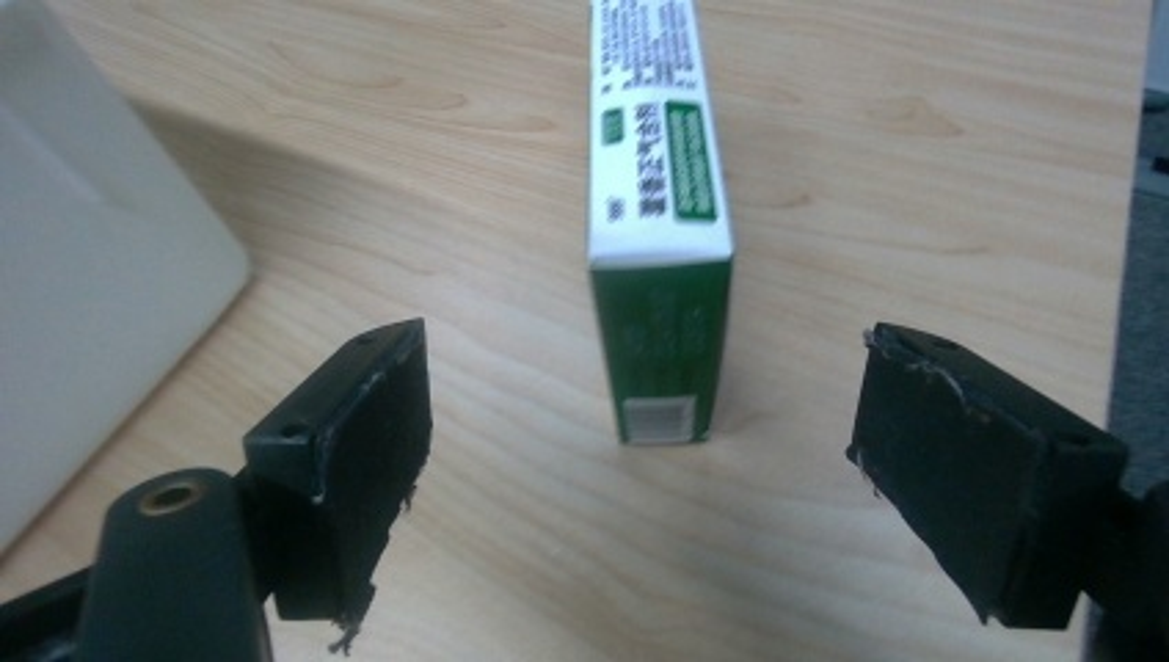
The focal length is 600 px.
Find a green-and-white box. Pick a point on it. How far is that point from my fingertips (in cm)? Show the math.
Where the fingertips would meet: pixel (631, 365), depth ≈ 11.2 cm
Green-and-white box: pixel (660, 213), depth ≈ 11.8 cm
Ahead = object depth − fingertip depth = 11.8 − 11.2 = 0.6 cm
Right of the fingertips ≈ 0.6 cm
Down from the fingertips ≈ -2.9 cm
Straight-line distance = √(ahead² + right² + down²) = √(0.6² + 0.6² + (-2.9)²) = 3.0 cm
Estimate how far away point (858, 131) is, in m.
0.256
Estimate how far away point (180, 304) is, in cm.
20.8
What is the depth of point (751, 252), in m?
0.227
